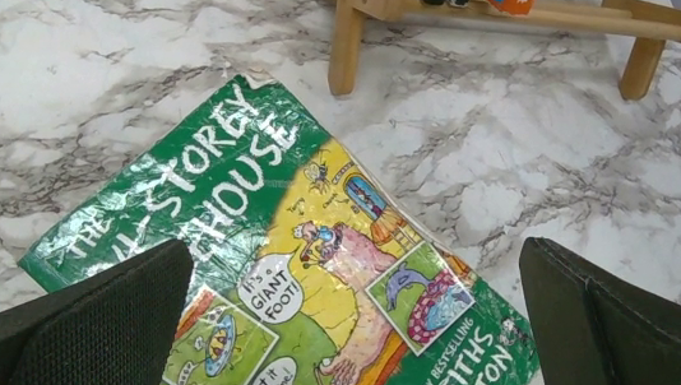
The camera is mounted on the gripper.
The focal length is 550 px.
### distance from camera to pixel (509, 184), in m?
0.485 metres

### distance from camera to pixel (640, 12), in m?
0.549 metres

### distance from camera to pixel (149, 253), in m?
0.132 metres

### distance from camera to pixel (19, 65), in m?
0.370 metres

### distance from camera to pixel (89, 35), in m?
0.393 metres

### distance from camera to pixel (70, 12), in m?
0.393 metres

